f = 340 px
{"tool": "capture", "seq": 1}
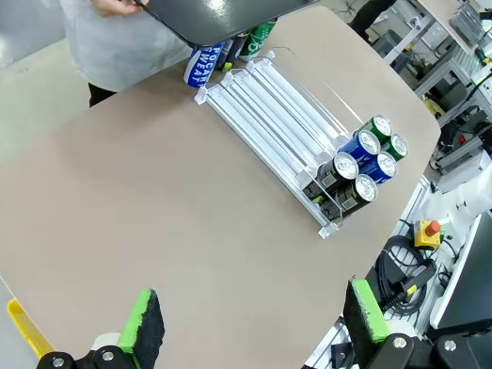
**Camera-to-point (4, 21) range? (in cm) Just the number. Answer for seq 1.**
152.5

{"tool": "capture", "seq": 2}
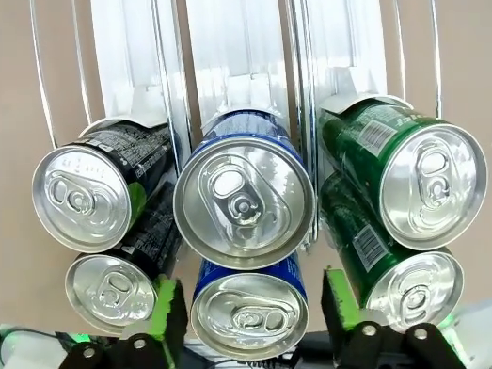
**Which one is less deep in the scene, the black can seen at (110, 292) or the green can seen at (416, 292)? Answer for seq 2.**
green can

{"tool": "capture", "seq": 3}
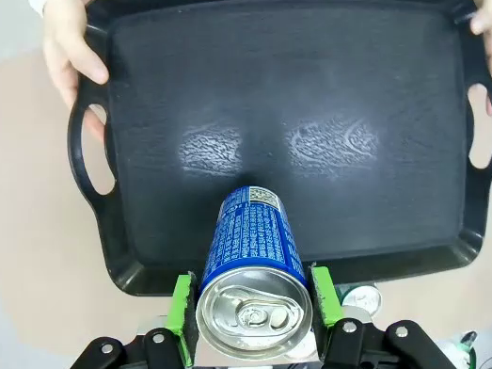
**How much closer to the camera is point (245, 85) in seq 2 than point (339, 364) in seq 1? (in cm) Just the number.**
46.0

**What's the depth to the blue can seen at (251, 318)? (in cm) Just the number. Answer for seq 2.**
13.9

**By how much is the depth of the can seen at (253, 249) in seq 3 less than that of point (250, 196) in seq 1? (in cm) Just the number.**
47.9

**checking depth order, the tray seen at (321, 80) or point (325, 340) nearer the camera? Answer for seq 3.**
point (325, 340)

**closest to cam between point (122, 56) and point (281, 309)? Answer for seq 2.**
point (281, 309)

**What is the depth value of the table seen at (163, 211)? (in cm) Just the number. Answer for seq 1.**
54.8

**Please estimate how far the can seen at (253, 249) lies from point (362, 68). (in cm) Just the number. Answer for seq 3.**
23.0

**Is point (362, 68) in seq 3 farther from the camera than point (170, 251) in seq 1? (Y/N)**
N

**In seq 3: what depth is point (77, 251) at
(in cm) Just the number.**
53.2

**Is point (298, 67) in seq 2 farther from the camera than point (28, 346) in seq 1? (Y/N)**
N

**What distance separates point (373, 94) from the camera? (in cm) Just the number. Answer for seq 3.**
30.0

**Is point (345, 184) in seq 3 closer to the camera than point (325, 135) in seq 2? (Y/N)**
N

